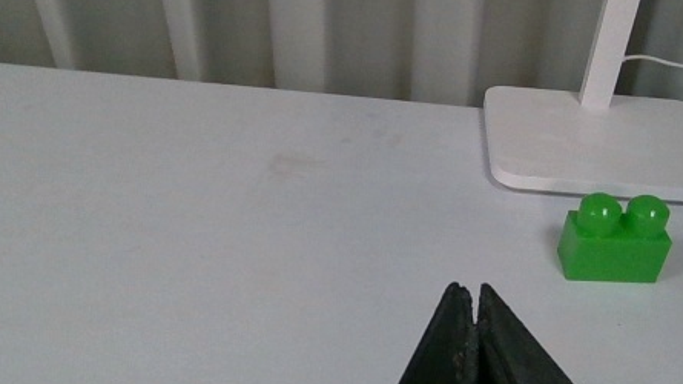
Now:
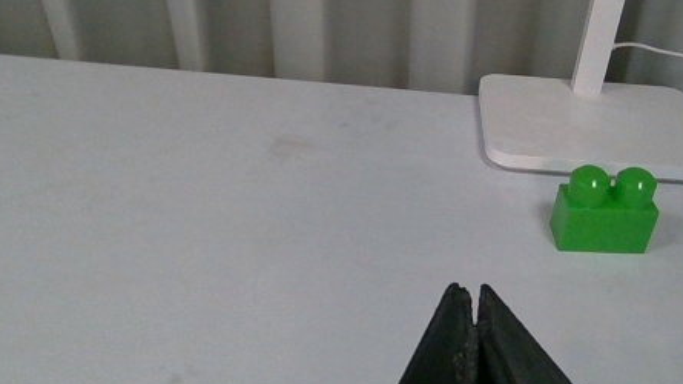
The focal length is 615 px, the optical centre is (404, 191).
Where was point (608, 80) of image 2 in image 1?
[617, 93]
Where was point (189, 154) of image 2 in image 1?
[186, 172]
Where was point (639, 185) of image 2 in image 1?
[651, 213]
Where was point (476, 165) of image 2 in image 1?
[481, 184]
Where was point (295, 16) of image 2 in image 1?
[296, 25]
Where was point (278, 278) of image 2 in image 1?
[276, 310]
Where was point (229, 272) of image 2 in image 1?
[226, 303]
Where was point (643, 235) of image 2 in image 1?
[655, 265]
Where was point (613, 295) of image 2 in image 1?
[623, 330]
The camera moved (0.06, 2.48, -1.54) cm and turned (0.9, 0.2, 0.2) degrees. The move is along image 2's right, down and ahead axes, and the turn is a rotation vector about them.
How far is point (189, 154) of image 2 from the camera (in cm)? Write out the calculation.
In image 1: (186, 172)
Lens distortion: small
With the camera's turn undone = (186, 172) rotated by (-0.9, -0.2, -0.2) degrees = (184, 182)
Parallax in y = 182 - 154 = 28 px
Pixels from centre = 182 - 191 = -9 px
Depth = (focal length * move down - pixels from centre * move ahead) / parallax = (615 * 2.48 - (-9) * (-1.54)) / 28 = (1525.2 - 13.86) / 28 = 1511.34 / 28 = 54.0 cm
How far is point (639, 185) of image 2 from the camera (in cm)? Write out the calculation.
In image 1: (651, 213)
Lens distortion: small
With the camera's turn undone = (651, 213) rotated by (-0.9, -0.2, -0.2) degrees = (649, 222)
Parallax in y = 222 - 185 = 37 px
Pixels from centre = 222 - 191 = 31 px
Depth = (focal length * move down - pixels from centre * move ahead) / parallax = (615 * 2.48 - 31 * (-1.54)) / 37 = (1525.2 - (-47.74)) / 37 = 1572.94 / 37 = 42.5 cm
